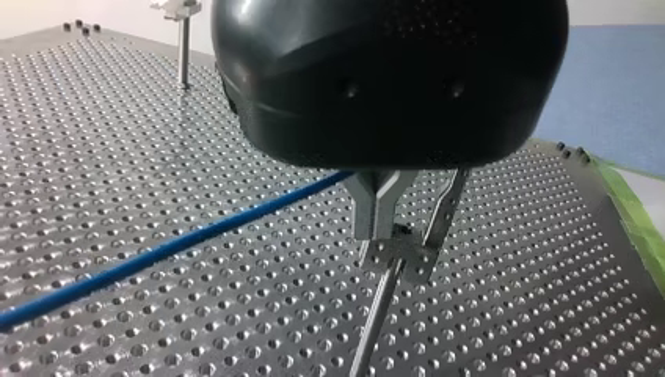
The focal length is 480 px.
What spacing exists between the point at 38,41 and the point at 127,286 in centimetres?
51.7

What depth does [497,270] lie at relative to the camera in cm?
40.8

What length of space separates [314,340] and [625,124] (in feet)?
2.540

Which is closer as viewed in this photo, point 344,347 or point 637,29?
point 344,347

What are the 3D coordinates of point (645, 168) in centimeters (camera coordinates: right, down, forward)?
(49.0, -5.5, 76.3)

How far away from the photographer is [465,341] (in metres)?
0.327

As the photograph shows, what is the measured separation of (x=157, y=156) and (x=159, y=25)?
90.4 cm

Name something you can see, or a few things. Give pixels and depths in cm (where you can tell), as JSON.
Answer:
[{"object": "clip post", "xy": [184, 40], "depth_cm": 58.9}, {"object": "thin post", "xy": [375, 313], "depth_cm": 22.1}, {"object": "blue cable", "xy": [173, 252]}]

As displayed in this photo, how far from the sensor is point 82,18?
4.100ft

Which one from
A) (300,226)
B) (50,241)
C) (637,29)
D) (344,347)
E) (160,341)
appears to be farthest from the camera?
(637,29)

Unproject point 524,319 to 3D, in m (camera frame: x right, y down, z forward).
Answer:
(0.142, 0.088, 0.364)

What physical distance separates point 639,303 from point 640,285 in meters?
0.035

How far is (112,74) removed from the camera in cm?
60.6

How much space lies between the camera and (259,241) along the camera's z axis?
0.374 m

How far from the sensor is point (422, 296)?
0.358m

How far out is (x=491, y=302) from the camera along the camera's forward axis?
368 millimetres

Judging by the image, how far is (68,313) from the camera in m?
0.282

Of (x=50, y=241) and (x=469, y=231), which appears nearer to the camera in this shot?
(x=50, y=241)
